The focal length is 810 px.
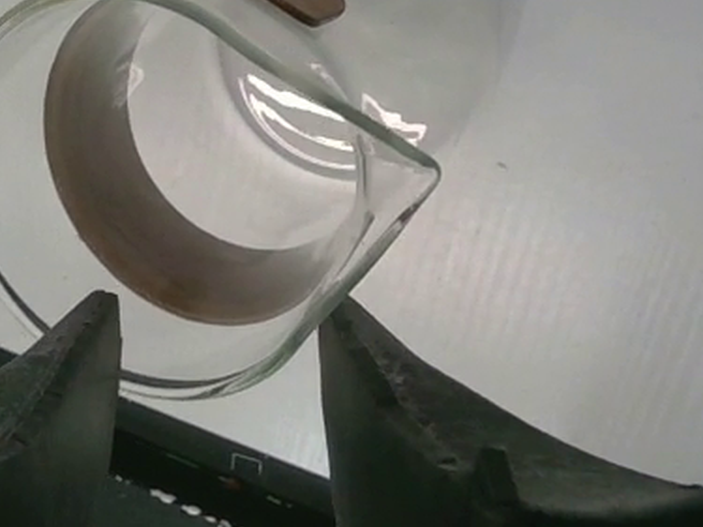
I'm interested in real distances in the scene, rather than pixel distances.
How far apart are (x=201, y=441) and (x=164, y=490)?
32mm

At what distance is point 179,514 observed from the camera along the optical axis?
0.346 metres

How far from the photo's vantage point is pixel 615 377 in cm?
26.6

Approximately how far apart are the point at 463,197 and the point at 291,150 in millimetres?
56

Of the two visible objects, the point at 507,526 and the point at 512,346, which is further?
the point at 512,346

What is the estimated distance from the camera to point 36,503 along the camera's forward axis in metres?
0.083

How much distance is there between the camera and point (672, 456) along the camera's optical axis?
0.273 metres

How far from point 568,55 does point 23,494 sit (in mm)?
193

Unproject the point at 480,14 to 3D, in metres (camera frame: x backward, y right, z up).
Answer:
(-0.229, 0.035, 0.070)

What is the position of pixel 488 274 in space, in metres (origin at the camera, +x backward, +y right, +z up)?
(-0.262, 0.041, -0.003)

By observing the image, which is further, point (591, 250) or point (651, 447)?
point (651, 447)

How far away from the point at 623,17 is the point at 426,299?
0.338 feet

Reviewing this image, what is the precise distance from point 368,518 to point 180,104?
0.614 feet

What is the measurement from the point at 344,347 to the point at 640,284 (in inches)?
6.03

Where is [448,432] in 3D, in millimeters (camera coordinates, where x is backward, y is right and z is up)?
(-86, 9, -17)

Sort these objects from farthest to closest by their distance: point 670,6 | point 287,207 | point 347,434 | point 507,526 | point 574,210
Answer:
point 287,207 → point 574,210 → point 670,6 → point 347,434 → point 507,526

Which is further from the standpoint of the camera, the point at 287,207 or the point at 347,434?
the point at 287,207

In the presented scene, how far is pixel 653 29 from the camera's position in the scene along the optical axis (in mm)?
220

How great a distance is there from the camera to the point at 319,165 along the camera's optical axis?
261mm

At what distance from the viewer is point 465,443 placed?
83mm

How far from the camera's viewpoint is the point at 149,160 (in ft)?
0.912

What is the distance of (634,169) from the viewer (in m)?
0.237

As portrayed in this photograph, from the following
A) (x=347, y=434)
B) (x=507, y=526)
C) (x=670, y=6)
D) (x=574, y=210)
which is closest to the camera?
(x=507, y=526)
